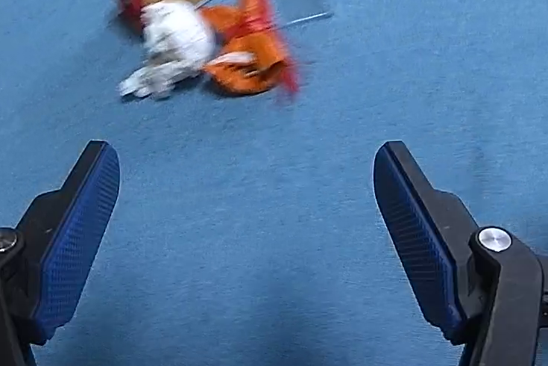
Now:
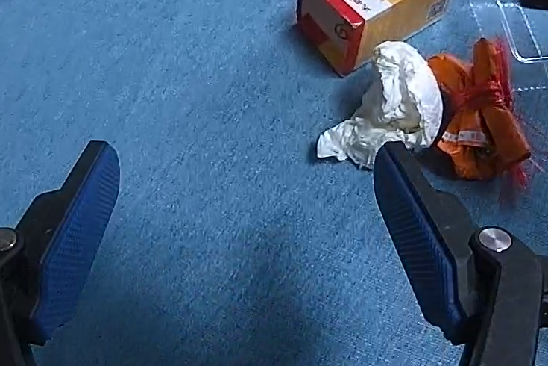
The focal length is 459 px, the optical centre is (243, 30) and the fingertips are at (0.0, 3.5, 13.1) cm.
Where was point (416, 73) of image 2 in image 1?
[168, 16]
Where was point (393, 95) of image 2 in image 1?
[152, 36]
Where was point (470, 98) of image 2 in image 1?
[236, 31]
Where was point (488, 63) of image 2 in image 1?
[247, 2]
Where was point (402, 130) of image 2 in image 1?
[171, 61]
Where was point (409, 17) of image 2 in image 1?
out of view
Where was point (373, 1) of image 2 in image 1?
out of view
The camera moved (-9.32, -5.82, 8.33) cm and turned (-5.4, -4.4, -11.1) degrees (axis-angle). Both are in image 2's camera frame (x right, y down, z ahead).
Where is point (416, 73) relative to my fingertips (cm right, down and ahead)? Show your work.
In image 1: (168, 16)
Lens distortion: small
Corrected for the turn = (168, 16) rotated by (5.4, 4.4, 11.1) degrees = (211, -38)
Parallax in x = 211 − 416 = -205 px
Pixels from centre = 211 − 243 = -32 px
Depth = (focal length × move right − pixels from centre × move ahead) ÷ parallax = (459 × (-9.32) − (-32) × 8.33) ÷ (-205) = (-4277.88 − (-266.56)) ÷ (-205) = -4011.32 ÷ (-205) = 19.6 cm
Right of the camera ≈ 7.8 cm
Down from the camera ≈ 1.9 cm
From the fingertips = (right, down, depth) − fingertips = (7.8, 1.9, 19.6) − (0.0, 3.5, 13.1) = (7.8, -1.6, 6.5) cm
If I closed now, would that point be between the fingertips? no
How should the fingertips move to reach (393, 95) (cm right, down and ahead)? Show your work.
In image 1: (152, 36)
Lens distortion: small
Corrected for the turn = (152, 36) rotated by (5.4, 4.4, 11.1) degrees = (192, -21)
Parallax in x = 192 − 393 = -201 px
Pixels from centre = 192 − 243 = -51 px
Depth = (focal length × move right − pixels from centre × move ahead) ÷ parallax = (459 × (-9.32) − (-51) × 8.33) ÷ (-201) = (-4277.88 − (-424.83)) ÷ (-201) = -3853.05 ÷ (-201) = 19.2 cm
Right of the camera ≈ 6.6 cm
Down from the camera ≈ 2.8 cm
From the fingertips = (right, down, depth) − fingertips = (6.6, 2.8, 19.2) − (0.0, 3.5, 13.1) = (6.6, -0.7, 6.1) cm
If I closed now, would that point be between the fingertips? no
